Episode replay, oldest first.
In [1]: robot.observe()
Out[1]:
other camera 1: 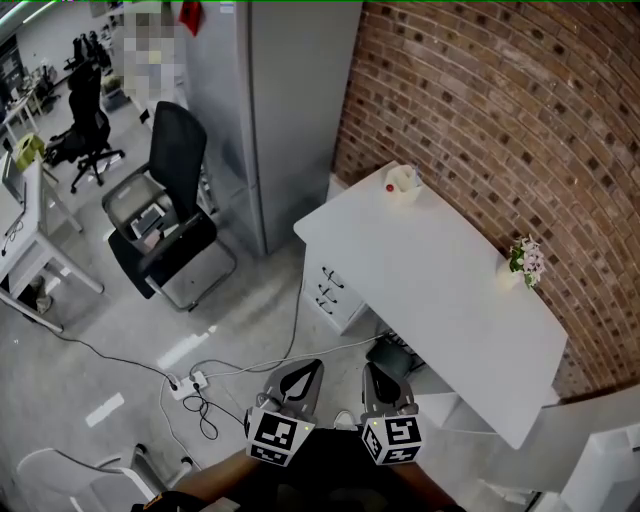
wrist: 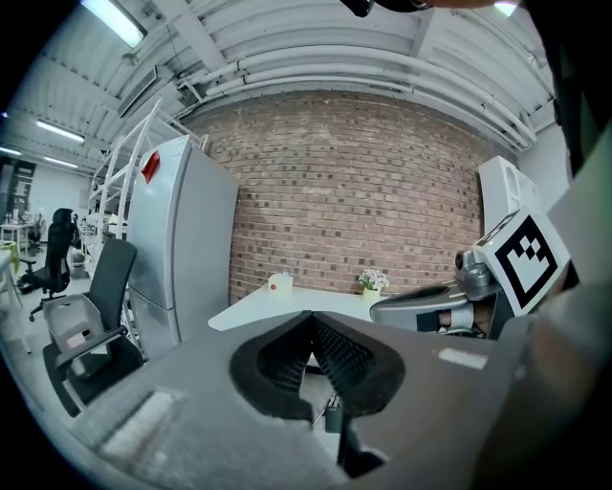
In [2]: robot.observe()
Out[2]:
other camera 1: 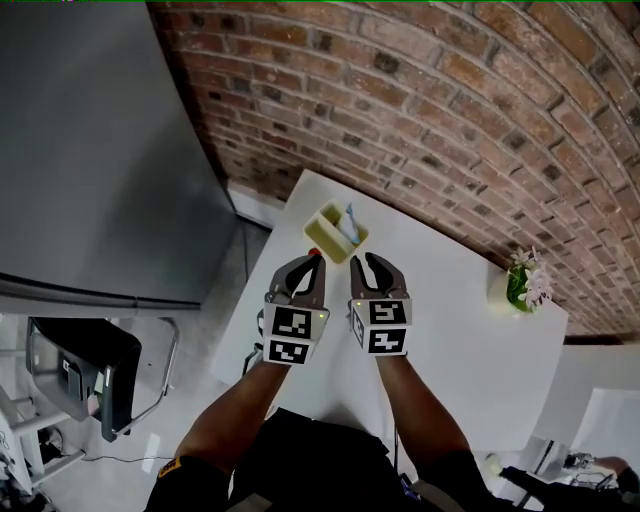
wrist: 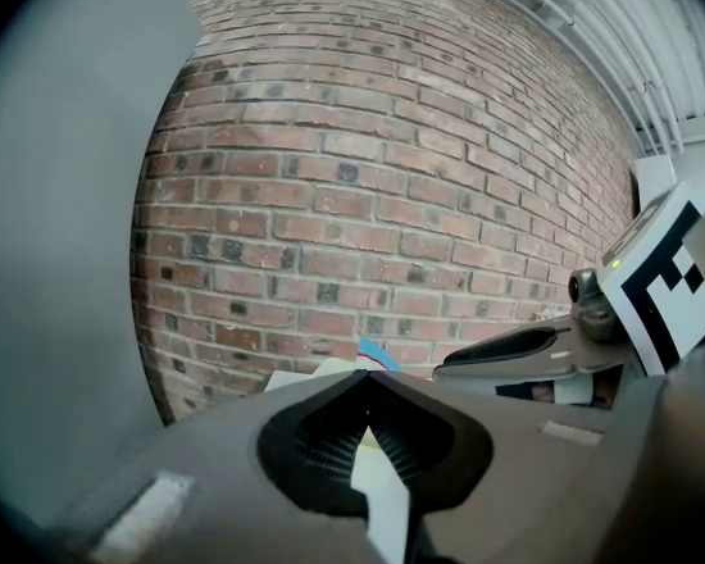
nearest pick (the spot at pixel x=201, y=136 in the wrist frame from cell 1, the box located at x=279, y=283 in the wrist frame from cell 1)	The box located at x=279, y=283 in the wrist frame from cell 1.
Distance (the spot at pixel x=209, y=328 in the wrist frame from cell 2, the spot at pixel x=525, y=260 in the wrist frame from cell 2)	30 inches.
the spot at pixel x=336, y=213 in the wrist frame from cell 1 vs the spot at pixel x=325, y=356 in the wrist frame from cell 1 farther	The spot at pixel x=336, y=213 in the wrist frame from cell 1.
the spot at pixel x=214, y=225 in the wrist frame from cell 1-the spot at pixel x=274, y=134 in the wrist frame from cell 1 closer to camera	The spot at pixel x=214, y=225 in the wrist frame from cell 1.
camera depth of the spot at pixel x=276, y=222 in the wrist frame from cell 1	40 inches.
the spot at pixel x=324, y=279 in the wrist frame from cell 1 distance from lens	38 inches.
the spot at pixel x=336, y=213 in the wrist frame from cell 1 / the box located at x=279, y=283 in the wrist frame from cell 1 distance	23 inches.
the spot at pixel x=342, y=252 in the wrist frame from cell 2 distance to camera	14 inches.
